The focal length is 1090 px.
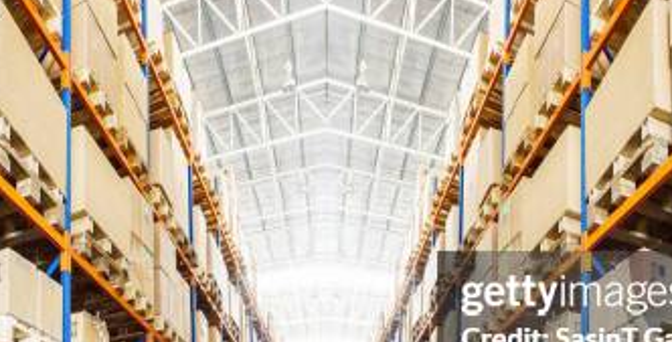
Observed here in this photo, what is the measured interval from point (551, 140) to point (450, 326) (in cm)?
406

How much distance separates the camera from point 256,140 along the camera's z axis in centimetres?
2571

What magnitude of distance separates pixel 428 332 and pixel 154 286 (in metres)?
4.46

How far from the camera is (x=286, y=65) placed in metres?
21.9

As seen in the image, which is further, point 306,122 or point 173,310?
point 306,122

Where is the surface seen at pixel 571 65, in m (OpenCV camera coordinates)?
(1.42, -0.63, 6.61)

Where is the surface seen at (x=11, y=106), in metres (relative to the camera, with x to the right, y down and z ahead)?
(-1.62, -0.32, 5.44)

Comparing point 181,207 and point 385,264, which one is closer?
point 181,207

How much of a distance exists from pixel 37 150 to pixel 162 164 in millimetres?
3333

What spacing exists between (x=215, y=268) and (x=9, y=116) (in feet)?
23.6

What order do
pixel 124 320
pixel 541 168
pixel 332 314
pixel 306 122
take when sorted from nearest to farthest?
pixel 541 168
pixel 124 320
pixel 306 122
pixel 332 314

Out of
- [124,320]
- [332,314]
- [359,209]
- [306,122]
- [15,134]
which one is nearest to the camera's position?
[15,134]

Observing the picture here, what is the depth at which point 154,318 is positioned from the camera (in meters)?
8.46

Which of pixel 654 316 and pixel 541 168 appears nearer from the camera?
pixel 654 316

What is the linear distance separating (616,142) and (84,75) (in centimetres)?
319

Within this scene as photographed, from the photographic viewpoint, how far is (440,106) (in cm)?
2316

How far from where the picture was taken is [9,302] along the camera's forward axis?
17.9 feet

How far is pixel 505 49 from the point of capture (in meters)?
8.49

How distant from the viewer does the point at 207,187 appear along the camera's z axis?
468 inches

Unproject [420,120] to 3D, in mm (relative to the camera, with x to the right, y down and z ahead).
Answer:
(1791, -1077, 23284)

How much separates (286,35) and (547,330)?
14.0m

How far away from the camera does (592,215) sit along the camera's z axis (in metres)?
6.17

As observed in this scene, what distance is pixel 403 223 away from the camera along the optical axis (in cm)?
3175
